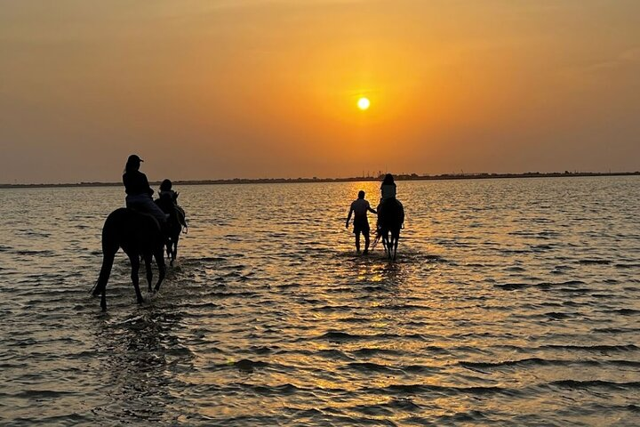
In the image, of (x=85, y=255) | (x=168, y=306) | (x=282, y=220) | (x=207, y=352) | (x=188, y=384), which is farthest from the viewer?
(x=282, y=220)

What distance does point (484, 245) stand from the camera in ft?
87.0

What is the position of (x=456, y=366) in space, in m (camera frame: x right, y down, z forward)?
(2.00, 2.23, 8.77)

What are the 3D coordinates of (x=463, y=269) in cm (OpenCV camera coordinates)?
(456, 176, 1903)

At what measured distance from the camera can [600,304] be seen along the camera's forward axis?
42.9 feet

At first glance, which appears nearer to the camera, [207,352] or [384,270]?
[207,352]

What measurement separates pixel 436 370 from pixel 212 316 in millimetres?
5381

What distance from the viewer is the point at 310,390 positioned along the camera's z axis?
306 inches

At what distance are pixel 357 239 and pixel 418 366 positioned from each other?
49.1 ft

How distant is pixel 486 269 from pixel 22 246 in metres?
21.0

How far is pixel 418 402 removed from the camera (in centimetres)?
736

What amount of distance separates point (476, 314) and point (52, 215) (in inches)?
2274

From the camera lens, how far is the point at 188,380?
8.22 m

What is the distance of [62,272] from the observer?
62.1 feet

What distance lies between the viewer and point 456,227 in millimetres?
37938

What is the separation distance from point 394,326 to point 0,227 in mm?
40225

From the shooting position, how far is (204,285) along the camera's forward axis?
16.4 metres

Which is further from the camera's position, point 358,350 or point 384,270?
point 384,270

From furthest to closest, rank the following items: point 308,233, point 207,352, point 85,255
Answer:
1. point 308,233
2. point 85,255
3. point 207,352

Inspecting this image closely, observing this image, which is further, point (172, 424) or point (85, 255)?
point (85, 255)

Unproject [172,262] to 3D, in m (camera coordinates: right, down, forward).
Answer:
(-4.97, 1.67, 20.25)

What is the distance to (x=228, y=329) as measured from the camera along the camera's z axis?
1113cm

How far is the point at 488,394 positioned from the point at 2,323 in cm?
932
